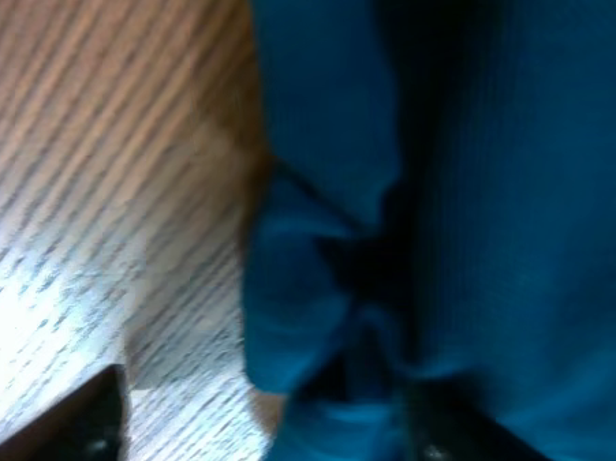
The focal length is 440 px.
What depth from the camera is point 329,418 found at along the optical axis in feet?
0.308

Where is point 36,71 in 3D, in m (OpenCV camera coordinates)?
(-0.048, -0.028, 0.074)

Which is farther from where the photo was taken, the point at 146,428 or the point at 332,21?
the point at 146,428

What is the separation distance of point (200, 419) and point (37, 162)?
6.9 cm

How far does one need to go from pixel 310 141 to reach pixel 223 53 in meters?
0.022

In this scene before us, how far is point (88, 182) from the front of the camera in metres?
0.082

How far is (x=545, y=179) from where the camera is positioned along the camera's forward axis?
8.0cm

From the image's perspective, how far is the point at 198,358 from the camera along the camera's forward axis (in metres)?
0.099

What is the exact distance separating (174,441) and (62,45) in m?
0.091

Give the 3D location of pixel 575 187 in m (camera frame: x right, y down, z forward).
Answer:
(0.048, -0.008, 0.083)

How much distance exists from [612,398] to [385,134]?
8.3 cm

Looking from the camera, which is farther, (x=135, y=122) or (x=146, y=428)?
(x=146, y=428)

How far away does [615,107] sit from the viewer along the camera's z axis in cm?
7.8

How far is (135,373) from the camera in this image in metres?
0.098

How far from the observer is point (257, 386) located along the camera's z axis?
9.8 cm

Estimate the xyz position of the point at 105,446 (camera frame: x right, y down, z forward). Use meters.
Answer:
(-0.037, 0.039, 0.078)

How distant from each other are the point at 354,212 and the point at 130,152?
4.3 cm

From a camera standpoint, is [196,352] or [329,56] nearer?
[329,56]

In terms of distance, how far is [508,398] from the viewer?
0.319 feet

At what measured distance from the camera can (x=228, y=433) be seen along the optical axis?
0.354 feet

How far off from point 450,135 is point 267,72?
0.108 feet
